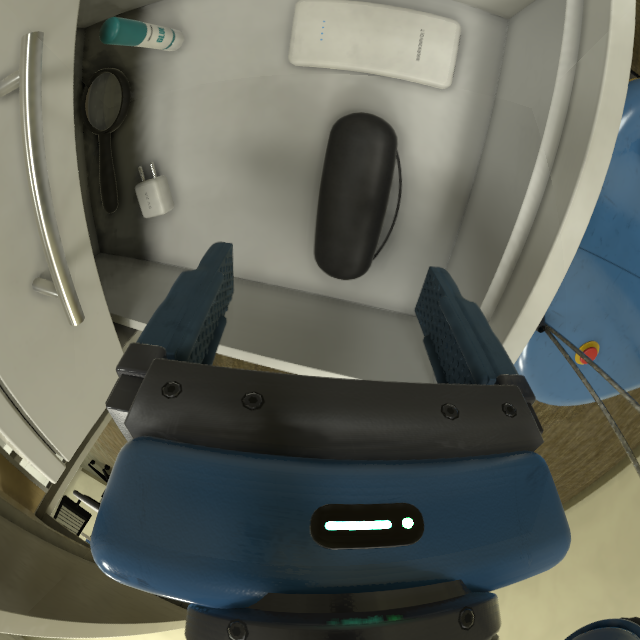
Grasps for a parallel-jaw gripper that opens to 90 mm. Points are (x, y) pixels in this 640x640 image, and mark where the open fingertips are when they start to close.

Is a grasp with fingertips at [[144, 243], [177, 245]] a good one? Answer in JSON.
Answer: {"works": false, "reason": "misses"}

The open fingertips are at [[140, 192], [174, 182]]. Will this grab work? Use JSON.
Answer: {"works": true}

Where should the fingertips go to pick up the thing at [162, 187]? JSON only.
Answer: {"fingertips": [[140, 167], [180, 221]]}

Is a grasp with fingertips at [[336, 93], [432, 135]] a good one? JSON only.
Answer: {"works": false, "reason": "slips"}

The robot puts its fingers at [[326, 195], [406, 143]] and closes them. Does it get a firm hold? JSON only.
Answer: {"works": false, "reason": "finger_hits_object"}

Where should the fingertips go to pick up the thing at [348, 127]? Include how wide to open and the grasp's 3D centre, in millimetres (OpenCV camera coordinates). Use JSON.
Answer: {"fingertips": [[312, 188], [408, 207]], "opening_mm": 90, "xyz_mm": [37, -113, 271]}

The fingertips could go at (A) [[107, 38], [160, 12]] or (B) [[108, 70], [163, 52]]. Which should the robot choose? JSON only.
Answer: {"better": "A", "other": "slips"}

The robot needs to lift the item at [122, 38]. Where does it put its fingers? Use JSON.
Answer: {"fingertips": [[124, 56], [141, 9]]}

